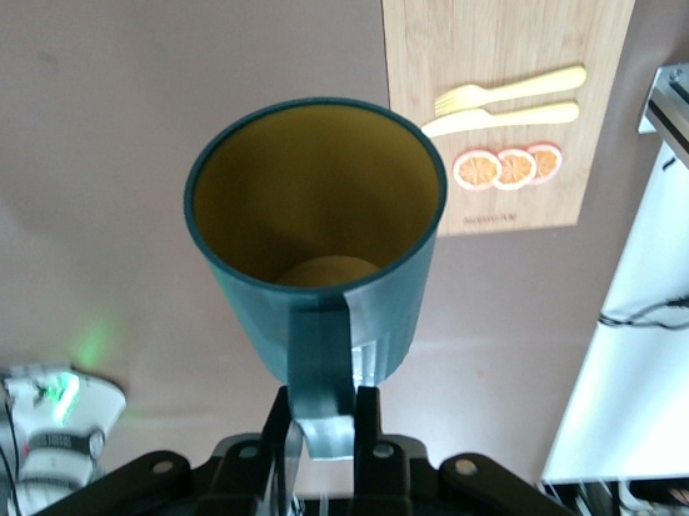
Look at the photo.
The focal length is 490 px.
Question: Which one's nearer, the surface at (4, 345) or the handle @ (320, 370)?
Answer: The handle @ (320, 370)

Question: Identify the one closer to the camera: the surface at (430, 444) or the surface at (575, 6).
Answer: The surface at (575, 6)

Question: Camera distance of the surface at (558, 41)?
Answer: Approximately 47.5 centimeters

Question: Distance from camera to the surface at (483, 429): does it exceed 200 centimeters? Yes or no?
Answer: No

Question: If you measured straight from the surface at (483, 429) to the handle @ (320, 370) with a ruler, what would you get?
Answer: Approximately 113.1 centimeters

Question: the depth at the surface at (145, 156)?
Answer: Approximately 60.5 centimeters

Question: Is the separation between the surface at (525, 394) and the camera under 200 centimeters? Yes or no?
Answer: Yes

